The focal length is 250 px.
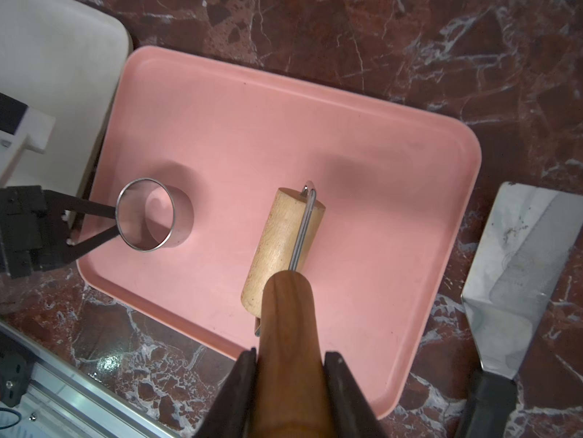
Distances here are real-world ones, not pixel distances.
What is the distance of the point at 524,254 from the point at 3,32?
2.147 ft

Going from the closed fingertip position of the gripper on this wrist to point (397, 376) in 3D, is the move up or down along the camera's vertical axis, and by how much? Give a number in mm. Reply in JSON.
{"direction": "down", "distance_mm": 85}

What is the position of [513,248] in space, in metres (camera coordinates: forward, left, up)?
(0.210, -0.187, -0.023)

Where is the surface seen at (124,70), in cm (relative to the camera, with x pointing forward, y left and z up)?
(27.9, 19.2, 15.8)

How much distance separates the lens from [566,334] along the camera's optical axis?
0.210 m

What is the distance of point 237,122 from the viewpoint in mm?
264

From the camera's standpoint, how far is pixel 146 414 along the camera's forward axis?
0.946ft

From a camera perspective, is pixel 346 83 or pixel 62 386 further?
pixel 62 386

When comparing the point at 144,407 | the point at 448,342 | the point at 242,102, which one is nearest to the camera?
the point at 448,342

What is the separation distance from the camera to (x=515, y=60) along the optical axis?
0.716ft

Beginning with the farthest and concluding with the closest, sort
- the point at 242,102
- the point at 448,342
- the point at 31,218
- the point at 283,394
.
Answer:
the point at 242,102
the point at 448,342
the point at 31,218
the point at 283,394

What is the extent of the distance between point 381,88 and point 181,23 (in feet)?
0.772

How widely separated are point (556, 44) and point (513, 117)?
63 mm

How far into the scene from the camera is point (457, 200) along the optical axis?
22.1 centimetres

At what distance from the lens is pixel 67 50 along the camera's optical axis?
0.309m

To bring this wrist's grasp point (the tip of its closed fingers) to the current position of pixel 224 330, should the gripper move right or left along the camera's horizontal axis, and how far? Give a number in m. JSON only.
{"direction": "left", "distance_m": 0.073}

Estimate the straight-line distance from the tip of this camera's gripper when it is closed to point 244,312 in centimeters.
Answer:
18.0

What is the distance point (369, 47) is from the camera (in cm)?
24.2

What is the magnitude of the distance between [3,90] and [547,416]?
2.295 feet

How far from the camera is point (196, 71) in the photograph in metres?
0.274

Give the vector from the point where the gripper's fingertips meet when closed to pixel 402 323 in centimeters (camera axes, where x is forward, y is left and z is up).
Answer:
(13.7, -10.5, -4.1)

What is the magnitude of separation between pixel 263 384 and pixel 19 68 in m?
0.495

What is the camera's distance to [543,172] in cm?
21.4

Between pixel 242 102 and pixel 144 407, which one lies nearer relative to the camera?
pixel 242 102

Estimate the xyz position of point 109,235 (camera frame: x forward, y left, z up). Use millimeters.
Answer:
(258, 193, -16)

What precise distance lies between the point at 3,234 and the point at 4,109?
0.339 ft

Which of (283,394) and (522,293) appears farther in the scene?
(522,293)
